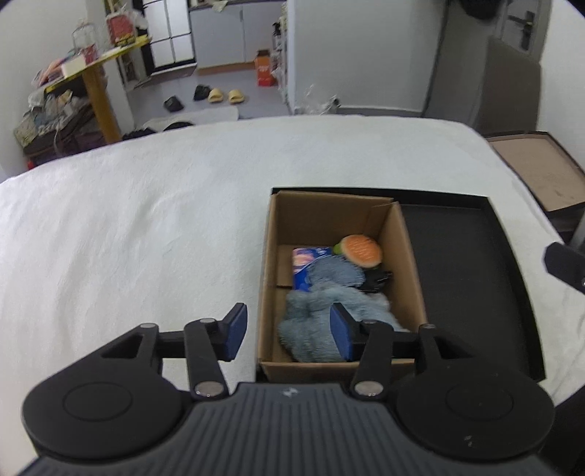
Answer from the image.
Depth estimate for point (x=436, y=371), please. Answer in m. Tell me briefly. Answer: Around 0.061m.
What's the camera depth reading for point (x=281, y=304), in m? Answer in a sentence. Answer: It's 0.336m away.
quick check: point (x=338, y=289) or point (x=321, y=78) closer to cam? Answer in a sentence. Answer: Point (x=338, y=289) is closest.
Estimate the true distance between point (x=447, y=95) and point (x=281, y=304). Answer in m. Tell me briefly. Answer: Approximately 1.704m.
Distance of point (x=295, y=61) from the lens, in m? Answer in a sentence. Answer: It's about 1.308m away.
